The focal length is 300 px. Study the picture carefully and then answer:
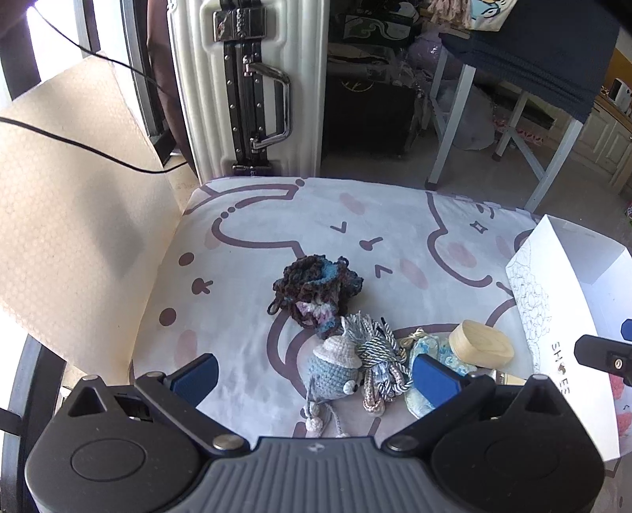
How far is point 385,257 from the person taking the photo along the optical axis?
376 mm

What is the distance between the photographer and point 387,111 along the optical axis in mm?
679

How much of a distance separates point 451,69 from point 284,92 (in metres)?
0.913

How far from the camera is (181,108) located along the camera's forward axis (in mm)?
371

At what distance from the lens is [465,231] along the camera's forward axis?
41.9 cm

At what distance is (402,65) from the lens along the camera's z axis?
2.295ft

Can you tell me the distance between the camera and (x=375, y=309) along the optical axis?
13.10 inches

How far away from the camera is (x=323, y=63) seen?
1.055 feet

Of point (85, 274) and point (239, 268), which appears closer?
point (85, 274)

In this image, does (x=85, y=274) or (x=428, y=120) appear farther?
(x=428, y=120)

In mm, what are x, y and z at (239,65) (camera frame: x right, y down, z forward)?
(-106, -314, 317)

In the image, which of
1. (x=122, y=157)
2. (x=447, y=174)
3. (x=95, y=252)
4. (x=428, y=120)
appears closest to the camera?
(x=95, y=252)

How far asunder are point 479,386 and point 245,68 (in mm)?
435

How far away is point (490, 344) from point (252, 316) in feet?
0.872

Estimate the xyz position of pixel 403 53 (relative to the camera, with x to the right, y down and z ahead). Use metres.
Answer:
(0.331, -0.878, 0.802)

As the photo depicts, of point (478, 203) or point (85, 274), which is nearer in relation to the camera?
point (85, 274)

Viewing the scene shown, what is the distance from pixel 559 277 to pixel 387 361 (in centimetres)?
23.4

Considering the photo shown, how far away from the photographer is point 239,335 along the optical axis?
1.016 ft

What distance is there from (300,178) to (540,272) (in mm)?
373

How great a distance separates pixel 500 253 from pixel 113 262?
1.799 feet

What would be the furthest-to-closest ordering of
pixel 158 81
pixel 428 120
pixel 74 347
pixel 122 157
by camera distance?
pixel 428 120 > pixel 158 81 > pixel 122 157 > pixel 74 347

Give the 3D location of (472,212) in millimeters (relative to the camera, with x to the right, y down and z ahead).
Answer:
(270, -130, 444)

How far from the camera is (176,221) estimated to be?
42.7 cm
